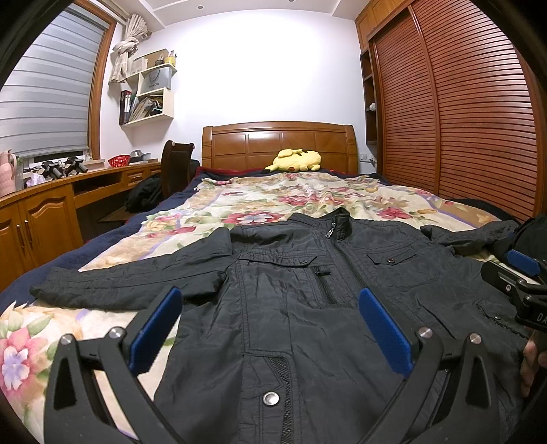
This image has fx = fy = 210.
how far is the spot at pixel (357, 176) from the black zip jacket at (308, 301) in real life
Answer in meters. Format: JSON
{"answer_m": 1.71}
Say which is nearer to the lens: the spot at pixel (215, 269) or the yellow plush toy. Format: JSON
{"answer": "spot at pixel (215, 269)"}
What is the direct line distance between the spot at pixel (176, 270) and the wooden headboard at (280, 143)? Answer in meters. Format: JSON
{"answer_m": 1.72}
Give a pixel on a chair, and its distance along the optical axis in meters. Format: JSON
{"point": [176, 167], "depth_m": 1.30}
